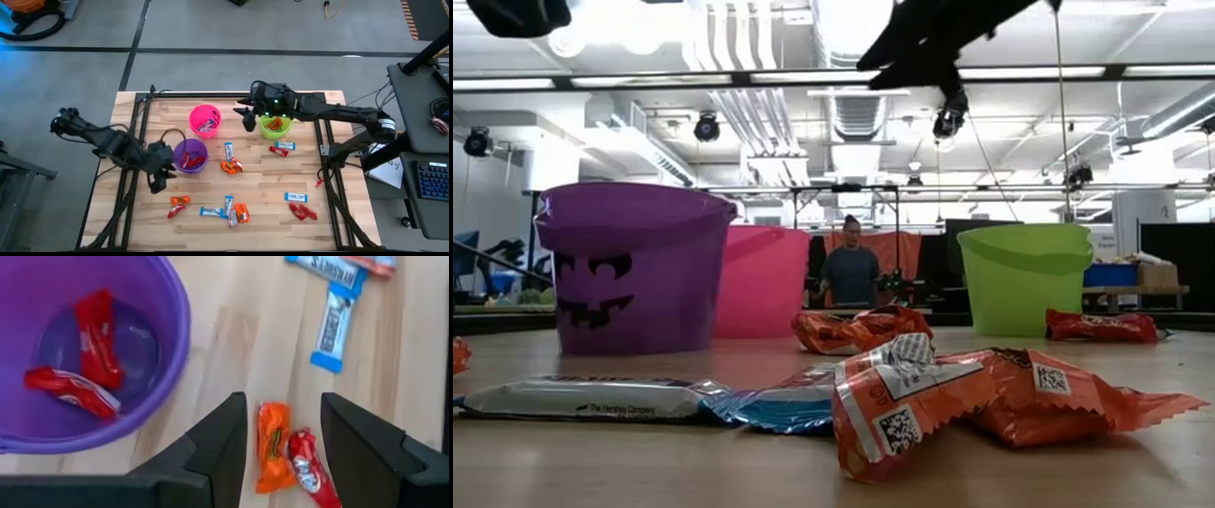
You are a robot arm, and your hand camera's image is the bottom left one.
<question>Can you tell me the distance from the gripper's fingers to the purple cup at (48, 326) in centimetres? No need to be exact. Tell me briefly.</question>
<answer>The gap between the jaw tips and the purple cup at (48, 326) is about 27 cm.</answer>
